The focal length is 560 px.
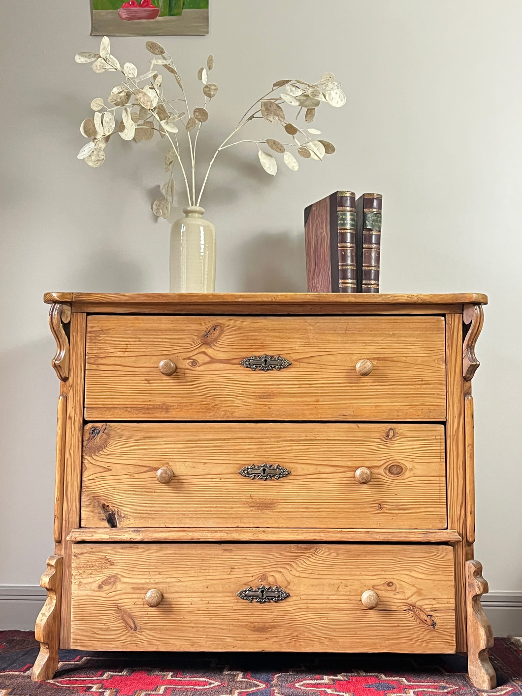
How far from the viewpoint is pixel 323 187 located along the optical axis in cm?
168

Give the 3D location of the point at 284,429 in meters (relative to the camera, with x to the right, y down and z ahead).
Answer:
(0.05, 0.18, 1.21)

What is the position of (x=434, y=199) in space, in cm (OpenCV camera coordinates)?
(52, -44, 168)

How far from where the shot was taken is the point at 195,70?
1686mm

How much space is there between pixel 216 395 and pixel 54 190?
903 mm

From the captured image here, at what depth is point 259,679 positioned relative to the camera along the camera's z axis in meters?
1.19

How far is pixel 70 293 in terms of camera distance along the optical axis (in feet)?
3.96

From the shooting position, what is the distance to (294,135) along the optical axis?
5.28ft

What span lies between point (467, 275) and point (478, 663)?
1.02 meters

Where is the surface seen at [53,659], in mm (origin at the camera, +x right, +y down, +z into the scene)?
(-439, 659, 1183)

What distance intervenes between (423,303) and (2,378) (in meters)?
1.21

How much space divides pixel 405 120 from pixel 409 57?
0.19 m

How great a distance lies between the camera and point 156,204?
1612mm

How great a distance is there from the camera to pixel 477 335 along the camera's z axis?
122 centimetres

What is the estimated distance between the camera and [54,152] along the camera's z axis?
5.52 ft

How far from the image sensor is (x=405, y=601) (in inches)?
46.3

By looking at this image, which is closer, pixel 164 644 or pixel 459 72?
pixel 164 644

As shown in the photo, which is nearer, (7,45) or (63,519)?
(63,519)

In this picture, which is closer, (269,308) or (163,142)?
(269,308)

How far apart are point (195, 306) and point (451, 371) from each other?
1.90 feet

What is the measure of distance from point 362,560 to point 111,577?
53 cm
